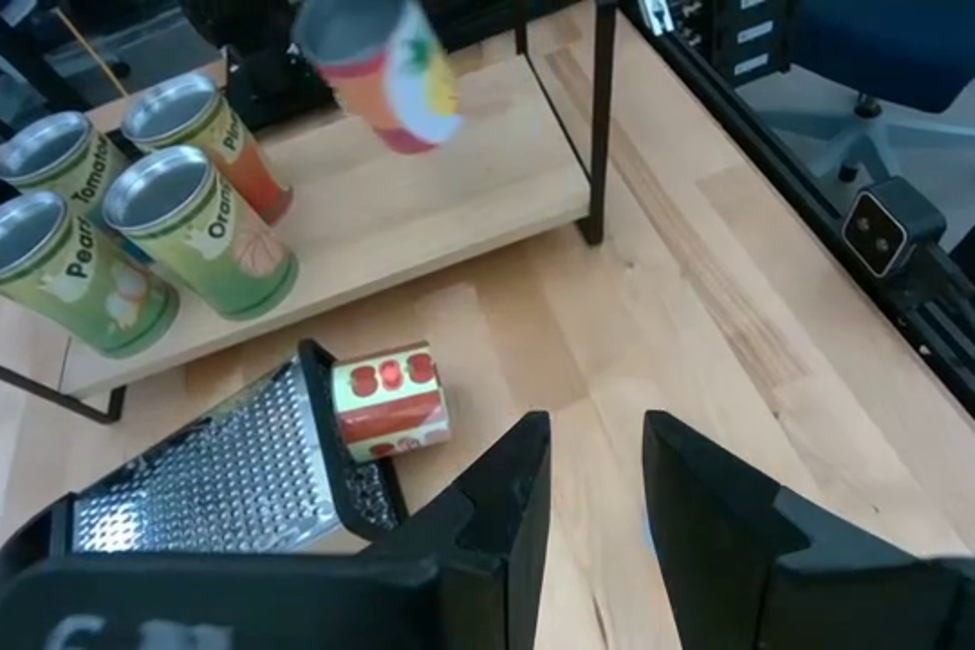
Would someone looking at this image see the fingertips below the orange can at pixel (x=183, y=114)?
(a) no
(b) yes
(b)

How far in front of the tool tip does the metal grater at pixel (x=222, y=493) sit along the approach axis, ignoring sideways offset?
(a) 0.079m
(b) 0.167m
(b)

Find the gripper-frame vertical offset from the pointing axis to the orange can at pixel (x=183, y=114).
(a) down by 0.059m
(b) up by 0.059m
(b)

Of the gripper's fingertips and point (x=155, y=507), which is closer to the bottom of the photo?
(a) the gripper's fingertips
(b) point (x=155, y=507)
(b)

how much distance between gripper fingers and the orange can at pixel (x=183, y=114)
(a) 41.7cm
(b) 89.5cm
(a)

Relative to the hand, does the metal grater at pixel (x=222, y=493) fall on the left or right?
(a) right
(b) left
(b)

